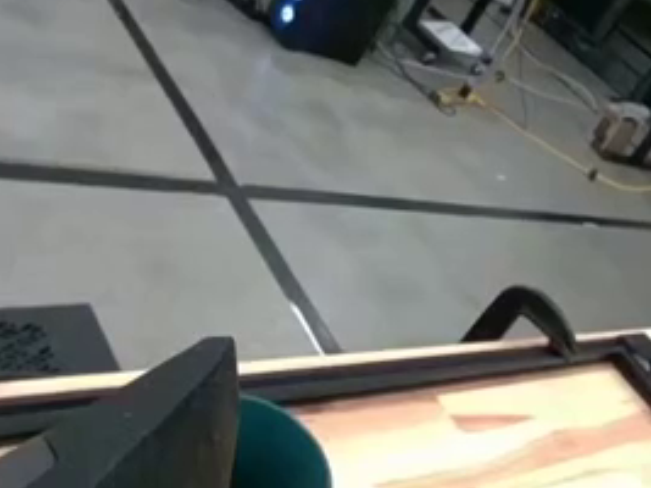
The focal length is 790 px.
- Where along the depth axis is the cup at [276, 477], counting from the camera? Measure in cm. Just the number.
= 40.9
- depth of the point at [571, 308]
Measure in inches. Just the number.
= 113.8
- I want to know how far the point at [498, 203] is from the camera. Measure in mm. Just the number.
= 3326
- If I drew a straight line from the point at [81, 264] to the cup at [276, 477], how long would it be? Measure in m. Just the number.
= 1.558
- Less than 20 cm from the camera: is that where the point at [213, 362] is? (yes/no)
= yes
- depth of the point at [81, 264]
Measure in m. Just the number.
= 1.869
